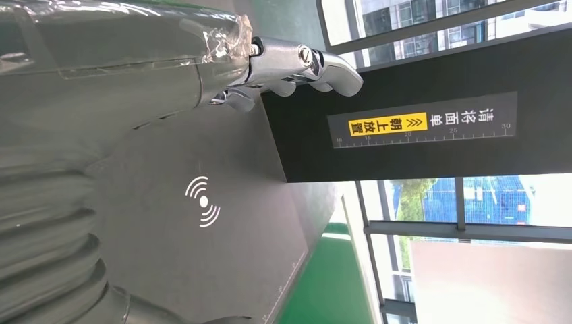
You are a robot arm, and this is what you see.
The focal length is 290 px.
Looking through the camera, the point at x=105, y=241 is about 8 inches away.
